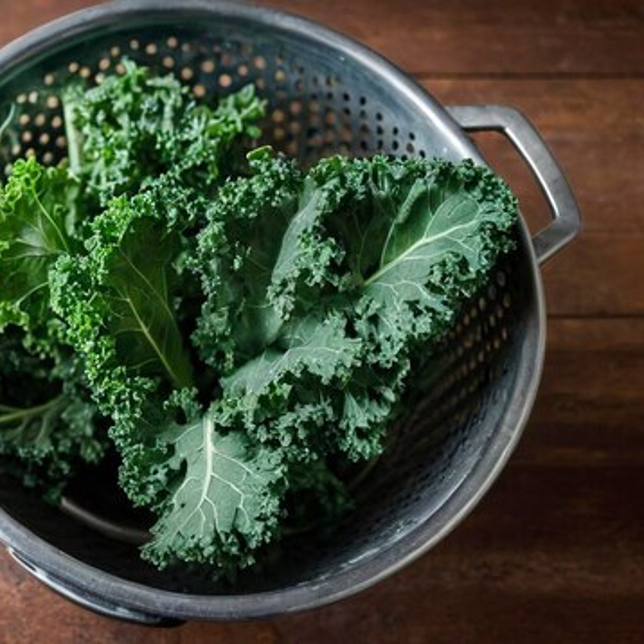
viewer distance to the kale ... 73 cm.
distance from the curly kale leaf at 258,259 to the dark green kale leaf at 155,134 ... 9 cm.
